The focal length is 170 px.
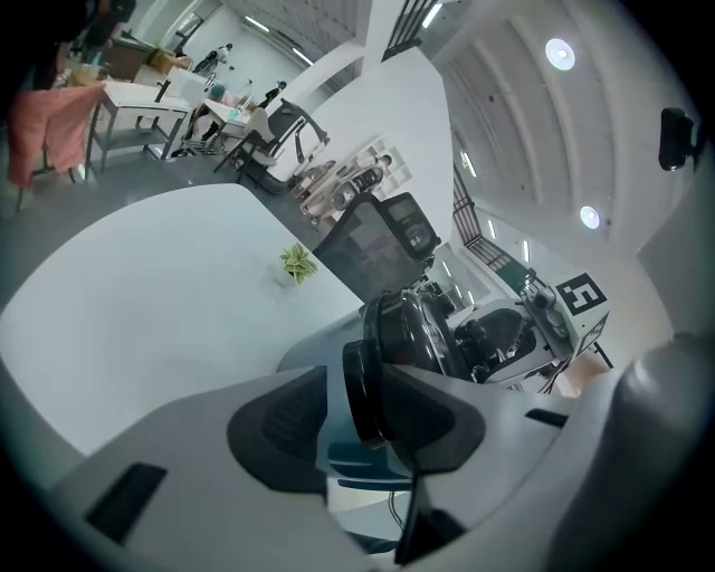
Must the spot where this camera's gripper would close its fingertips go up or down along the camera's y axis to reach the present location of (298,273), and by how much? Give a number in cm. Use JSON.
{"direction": "up", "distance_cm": 7.0}

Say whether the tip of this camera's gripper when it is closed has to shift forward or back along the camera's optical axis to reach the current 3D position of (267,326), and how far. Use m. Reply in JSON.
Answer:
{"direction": "forward", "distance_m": 0.154}

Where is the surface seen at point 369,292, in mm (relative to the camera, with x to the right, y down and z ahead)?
(77, 55, 895)

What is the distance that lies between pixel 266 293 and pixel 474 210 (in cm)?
691.2

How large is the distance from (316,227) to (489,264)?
213.72 inches

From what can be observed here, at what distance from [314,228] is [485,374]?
8.946 feet

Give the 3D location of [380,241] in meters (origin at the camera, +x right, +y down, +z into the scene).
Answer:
(0.123, -0.192, 0.798)

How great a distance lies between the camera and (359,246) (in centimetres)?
79.8

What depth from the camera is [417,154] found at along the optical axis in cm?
273.1

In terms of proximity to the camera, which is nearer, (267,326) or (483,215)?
(267,326)

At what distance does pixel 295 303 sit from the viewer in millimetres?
350

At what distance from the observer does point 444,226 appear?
3.769 m

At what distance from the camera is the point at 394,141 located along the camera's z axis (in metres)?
2.582

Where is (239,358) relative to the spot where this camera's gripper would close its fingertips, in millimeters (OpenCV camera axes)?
(-169, 54, 89)

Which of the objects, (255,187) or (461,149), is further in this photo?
(461,149)

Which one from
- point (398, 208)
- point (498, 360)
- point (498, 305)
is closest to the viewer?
point (498, 360)

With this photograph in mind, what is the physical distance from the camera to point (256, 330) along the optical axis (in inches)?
9.61

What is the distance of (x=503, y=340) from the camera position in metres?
0.177

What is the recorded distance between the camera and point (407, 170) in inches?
114.19

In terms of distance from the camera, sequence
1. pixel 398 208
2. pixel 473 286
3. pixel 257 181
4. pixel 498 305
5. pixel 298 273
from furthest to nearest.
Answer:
pixel 473 286 > pixel 257 181 > pixel 398 208 > pixel 298 273 > pixel 498 305

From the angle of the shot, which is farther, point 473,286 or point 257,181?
point 473,286

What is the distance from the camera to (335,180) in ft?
8.960

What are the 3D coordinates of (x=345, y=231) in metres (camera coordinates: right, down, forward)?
(-0.041, -0.229, 0.758)

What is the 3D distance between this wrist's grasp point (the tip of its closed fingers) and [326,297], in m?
0.356

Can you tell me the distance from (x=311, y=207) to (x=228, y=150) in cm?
156.7

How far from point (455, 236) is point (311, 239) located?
17.126ft

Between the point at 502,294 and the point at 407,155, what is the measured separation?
167.67 inches
